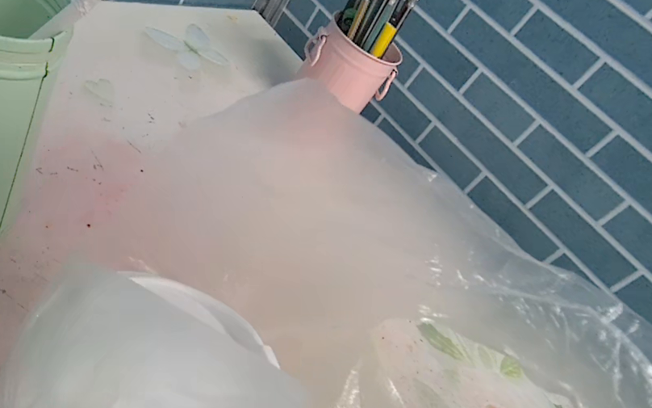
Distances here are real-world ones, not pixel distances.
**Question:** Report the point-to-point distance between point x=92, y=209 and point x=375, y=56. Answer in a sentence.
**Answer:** From point x=92, y=209 to point x=375, y=56 it is 37.9 cm.

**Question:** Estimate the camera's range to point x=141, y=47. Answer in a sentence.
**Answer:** The distance from the camera to point x=141, y=47 is 60.9 cm.

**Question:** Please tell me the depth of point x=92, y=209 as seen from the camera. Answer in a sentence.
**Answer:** The scene depth at point x=92, y=209 is 40.9 cm.

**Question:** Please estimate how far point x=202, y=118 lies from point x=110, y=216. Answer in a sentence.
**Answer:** Going straight from point x=202, y=118 to point x=110, y=216 covers 18.9 cm.

